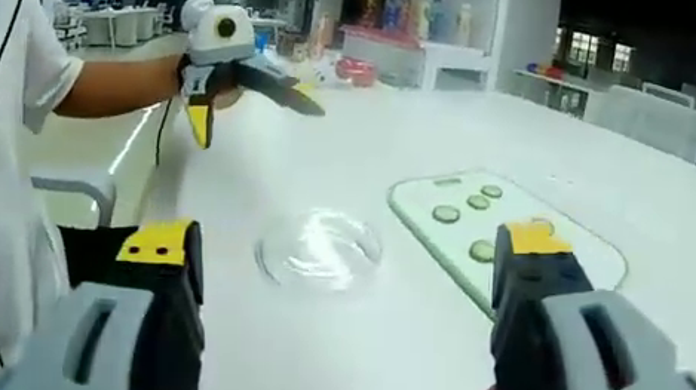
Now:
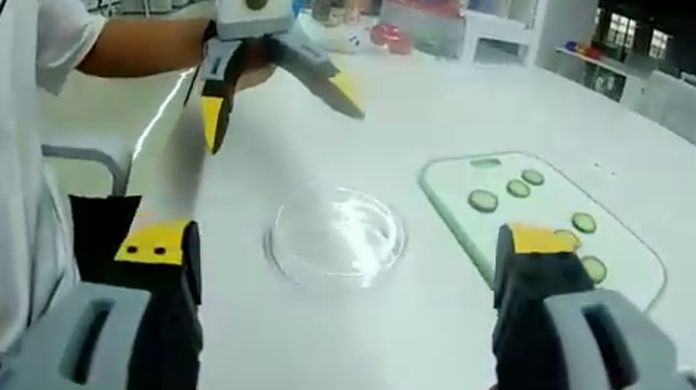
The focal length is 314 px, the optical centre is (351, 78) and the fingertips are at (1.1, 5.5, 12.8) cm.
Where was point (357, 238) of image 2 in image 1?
[335, 250]
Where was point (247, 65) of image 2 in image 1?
[220, 87]
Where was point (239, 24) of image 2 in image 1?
[212, 51]
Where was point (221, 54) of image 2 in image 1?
[199, 76]
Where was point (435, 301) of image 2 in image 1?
[411, 301]
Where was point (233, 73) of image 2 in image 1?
[211, 91]
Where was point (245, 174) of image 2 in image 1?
[228, 196]
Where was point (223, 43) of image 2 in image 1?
[198, 69]
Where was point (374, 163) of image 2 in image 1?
[345, 185]
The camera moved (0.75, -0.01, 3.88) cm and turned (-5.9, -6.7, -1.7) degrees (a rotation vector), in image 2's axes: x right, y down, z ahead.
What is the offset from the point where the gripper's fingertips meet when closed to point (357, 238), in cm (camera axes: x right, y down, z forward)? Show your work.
Same point in image 1: (335, 250)
Lens distortion: too large to triangulate
Depth by eye: about 23.0 cm
Right of the camera: about 0.4 cm
Down from the camera: about 13.0 cm
Offset = (right, down, depth) - fingertips = (0.4, 13.0, 23.0) - (1.1, 5.5, 12.8) = (-0.7, 7.5, 10.2) cm
Would the fingertips close on that exact spot? no
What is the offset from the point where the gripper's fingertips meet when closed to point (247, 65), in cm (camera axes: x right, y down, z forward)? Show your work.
Same point in image 1: (220, 87)
Lens distortion: too large to triangulate
Depth by eye: about 30.8 cm
Right of the camera: about -10.7 cm
Down from the camera: about -1.2 cm
Offset = (right, down, depth) - fingertips = (-10.7, -1.2, 30.8) - (1.1, 5.5, 12.8) = (-11.8, -6.7, 18.0) cm
Would the fingertips close on that exact spot? no
